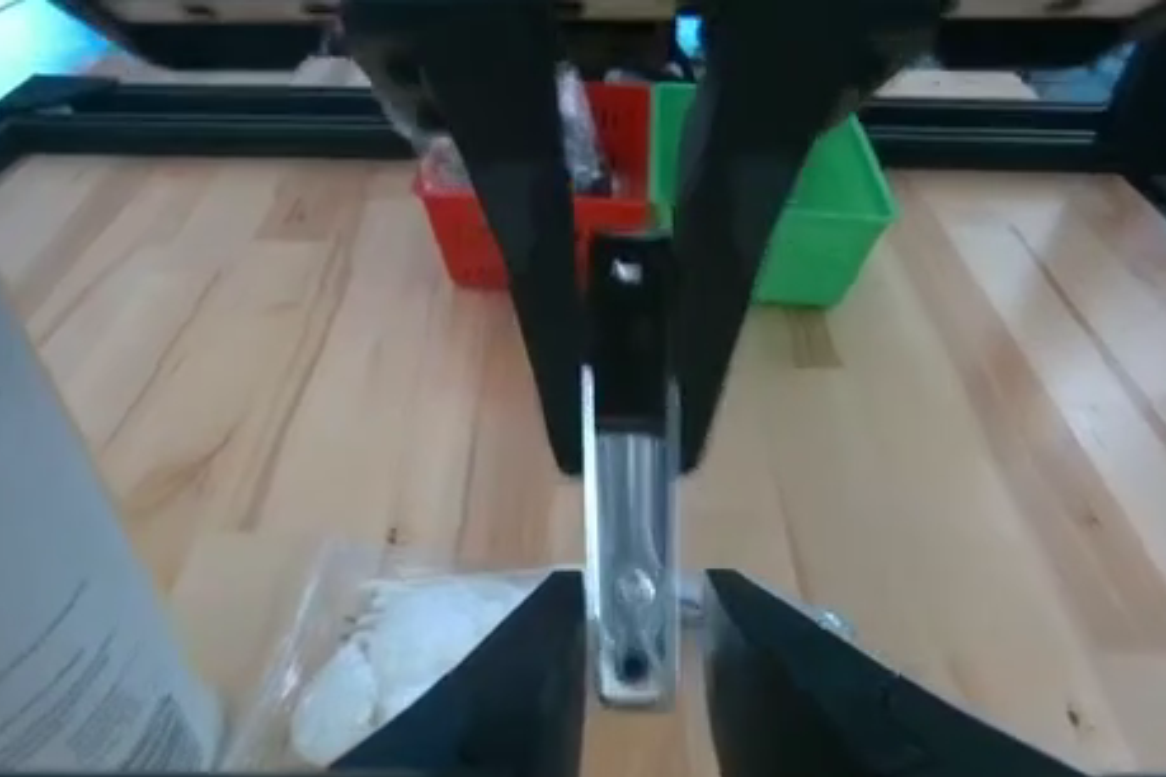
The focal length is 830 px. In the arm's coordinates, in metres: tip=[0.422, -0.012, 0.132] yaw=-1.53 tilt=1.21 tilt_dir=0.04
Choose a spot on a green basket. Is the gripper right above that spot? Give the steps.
Green basket: pixel (837, 217)
Going straight down, the gripper lands at: (653, 637)
Error right in the picture ≈ 0.107 m
Error up in the picture ≈ 0.284 m
Picture right, in the arm's axes = (cos(yaw), sin(yaw)) = (cos(-1.53), sin(-1.53)) = (0.041, -0.999)
Picture up, in the arm's axes = (-sin(yaw), cos(yaw)) = (0.999, 0.041)
Move = error right × picture right + error up × picture up = 0.107 × (0.041, -0.999) + 0.284 × (0.999, 0.041) = (0.288, -0.095) m
New position = tip + move = (0.422, -0.012) + (0.288, -0.095) = (0.710, -0.107) m
Length of the move = √(0.288² + (-0.095)²) = 0.303 m
Lined up (within 0.02 m)? 0.303 ≥ 0.02, so no
